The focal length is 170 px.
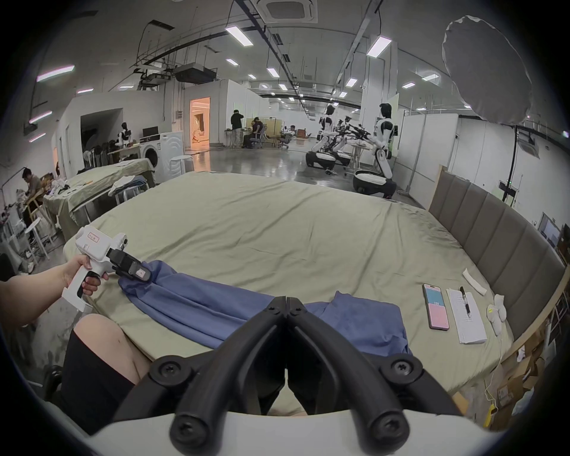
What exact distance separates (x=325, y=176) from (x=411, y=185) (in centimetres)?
187.6

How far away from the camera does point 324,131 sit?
135.78 inches

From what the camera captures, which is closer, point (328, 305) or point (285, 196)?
point (328, 305)

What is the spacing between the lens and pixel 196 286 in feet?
1.095

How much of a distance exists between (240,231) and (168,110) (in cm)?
842.4

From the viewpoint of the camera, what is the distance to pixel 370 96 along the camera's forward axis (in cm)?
422.7

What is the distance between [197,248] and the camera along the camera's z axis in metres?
0.464

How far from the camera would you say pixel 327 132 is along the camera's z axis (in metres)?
3.433

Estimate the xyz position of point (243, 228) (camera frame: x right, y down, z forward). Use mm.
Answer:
(-145, 1, 586)

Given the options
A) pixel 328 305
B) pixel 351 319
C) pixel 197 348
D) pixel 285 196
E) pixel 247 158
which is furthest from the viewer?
pixel 247 158

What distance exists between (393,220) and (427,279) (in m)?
0.421

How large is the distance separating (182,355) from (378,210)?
103.5 cm

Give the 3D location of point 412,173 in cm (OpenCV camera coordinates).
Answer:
(265.5, -114.2, 274.7)

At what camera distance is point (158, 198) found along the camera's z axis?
2.489 ft

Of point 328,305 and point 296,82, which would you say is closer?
point 328,305

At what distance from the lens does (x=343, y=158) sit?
15.138ft

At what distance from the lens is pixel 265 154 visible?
538.7 cm

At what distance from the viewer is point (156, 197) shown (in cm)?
77.7

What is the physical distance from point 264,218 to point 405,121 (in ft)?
14.845

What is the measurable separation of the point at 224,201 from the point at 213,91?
25.858 ft

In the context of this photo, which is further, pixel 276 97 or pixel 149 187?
pixel 276 97

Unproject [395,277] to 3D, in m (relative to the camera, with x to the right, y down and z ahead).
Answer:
(0.343, 0.151, 0.437)

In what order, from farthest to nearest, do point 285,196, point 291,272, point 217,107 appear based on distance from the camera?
point 217,107 → point 285,196 → point 291,272
